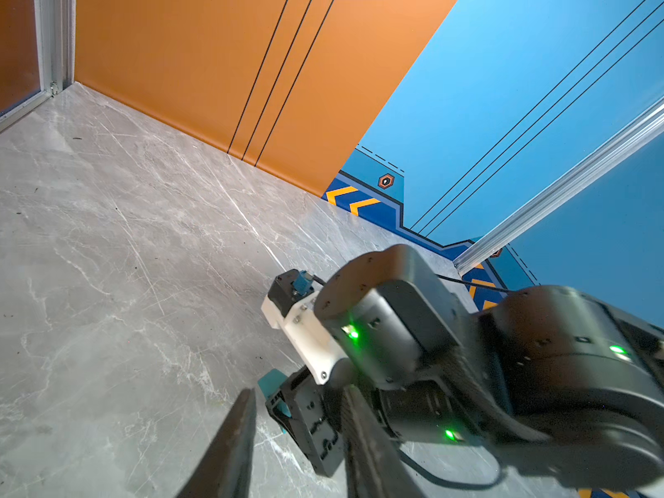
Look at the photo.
[INFO] farther from viewpoint the spot at (x=316, y=389) vs the spot at (x=491, y=237): The spot at (x=491, y=237).
[INFO] farther from viewpoint the spot at (x=241, y=140) vs the spot at (x=55, y=348): The spot at (x=241, y=140).
[INFO] farther from viewpoint the spot at (x=330, y=182) vs the spot at (x=18, y=21): The spot at (x=330, y=182).
[INFO] measured depth of the spot at (x=528, y=224): 37.0 in.
[INFO] distance the spot at (x=241, y=140) to the spot at (x=330, y=182): 10.0 in.
